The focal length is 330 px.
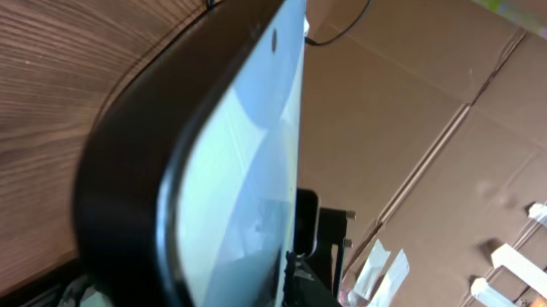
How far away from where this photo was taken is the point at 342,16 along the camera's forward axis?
35.60 inches

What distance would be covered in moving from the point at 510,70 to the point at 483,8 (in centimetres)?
16.9

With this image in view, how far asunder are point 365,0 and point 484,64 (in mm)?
343

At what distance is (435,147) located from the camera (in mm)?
881

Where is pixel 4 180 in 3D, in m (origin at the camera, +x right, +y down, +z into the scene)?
(-0.204, 0.020, 0.236)

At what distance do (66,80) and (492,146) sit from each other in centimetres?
94.5

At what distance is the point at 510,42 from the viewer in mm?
829

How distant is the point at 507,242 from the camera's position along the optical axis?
0.871 metres

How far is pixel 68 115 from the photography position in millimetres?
259

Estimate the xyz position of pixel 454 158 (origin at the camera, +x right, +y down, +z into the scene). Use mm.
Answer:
(475, 12, 875)

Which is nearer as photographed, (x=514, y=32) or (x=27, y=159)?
(x=27, y=159)

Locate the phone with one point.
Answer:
[236,178]

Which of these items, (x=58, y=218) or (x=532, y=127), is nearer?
(x=58, y=218)

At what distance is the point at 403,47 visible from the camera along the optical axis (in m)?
0.876

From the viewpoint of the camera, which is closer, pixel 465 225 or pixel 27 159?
pixel 27 159

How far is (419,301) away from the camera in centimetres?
93.2

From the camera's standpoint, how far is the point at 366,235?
94.3 cm

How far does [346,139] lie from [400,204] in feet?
0.759
